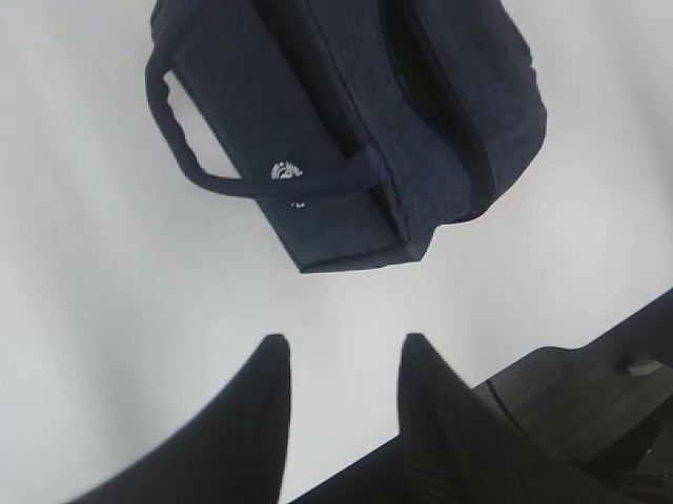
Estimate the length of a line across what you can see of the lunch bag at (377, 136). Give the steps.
Real size: about 21.8 cm
Endpoints: (164, 136), (545, 136)
Size in the image = 545 - 164 = 381 px
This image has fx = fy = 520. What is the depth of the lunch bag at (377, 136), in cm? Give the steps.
Distance = focal length * real size / size in the image = 520 * 21.8 / 381 = 29.8 cm
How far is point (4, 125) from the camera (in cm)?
35.3
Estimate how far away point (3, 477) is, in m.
0.342
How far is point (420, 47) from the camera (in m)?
0.278
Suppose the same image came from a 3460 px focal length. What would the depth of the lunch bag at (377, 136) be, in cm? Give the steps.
Distance = focal length * real size / size in the image = 3460 * 21.8 / 381 = 198.0 cm
